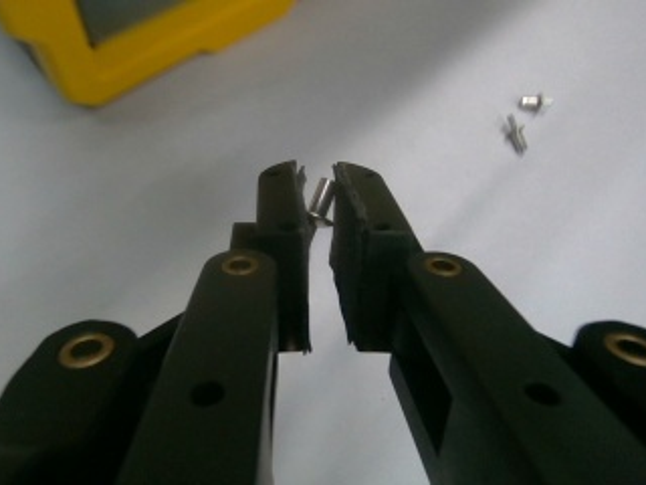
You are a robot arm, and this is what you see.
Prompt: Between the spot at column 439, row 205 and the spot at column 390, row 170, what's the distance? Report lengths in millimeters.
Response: approx. 30 mm

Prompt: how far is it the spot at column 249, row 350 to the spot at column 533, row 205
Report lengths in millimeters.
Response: approx. 219 mm

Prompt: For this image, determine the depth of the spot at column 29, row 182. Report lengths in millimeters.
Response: approx. 183 mm

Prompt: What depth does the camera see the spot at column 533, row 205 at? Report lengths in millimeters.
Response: approx. 239 mm

